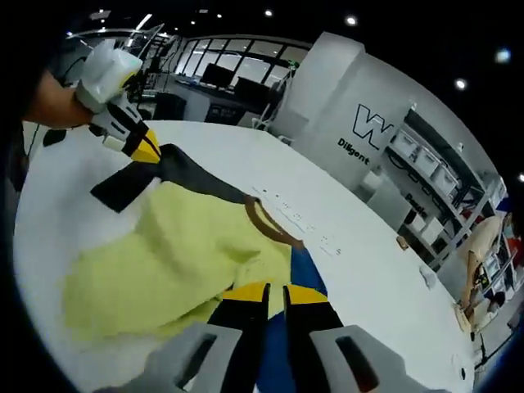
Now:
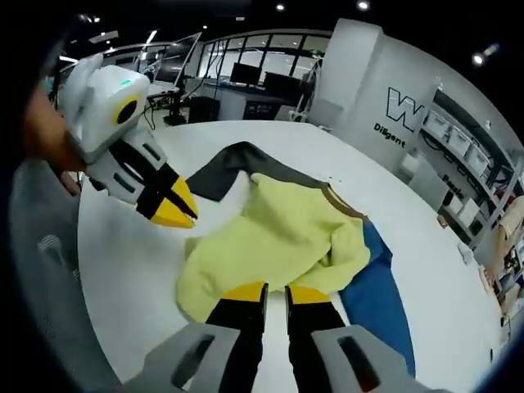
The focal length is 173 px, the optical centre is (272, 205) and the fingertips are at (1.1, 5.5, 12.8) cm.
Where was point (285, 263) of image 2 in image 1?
[165, 299]
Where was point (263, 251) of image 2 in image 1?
[143, 279]
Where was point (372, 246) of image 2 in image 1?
[302, 281]
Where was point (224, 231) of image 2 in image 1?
[111, 248]
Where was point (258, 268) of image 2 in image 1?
[135, 299]
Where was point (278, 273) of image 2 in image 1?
[154, 312]
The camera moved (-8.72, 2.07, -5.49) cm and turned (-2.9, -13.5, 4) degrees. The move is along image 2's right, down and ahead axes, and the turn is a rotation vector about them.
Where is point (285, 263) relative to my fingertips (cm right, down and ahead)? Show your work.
In image 1: (165, 299)
Lens distortion: too large to triangulate
Depth by eye ≈ 20.5 cm
Right of the camera ≈ 1.6 cm
Down from the camera ≈ 7.2 cm
From the fingertips = (right, down, depth) - fingertips = (1.6, 7.2, 20.5) - (1.1, 5.5, 12.8) = (0.5, 1.7, 7.7) cm
Is that point where the fingertips would close? no
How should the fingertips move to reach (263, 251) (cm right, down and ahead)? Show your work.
In image 1: (143, 279)
Lens distortion: too large to triangulate
Depth by eye ≈ 22.4 cm
Right of the camera ≈ -1.2 cm
Down from the camera ≈ 6.2 cm
From the fingertips = (right, down, depth) - fingertips = (-1.2, 6.2, 22.4) - (1.1, 5.5, 12.8) = (-2.3, 0.7, 9.6) cm
Is that point where the fingertips would close? no
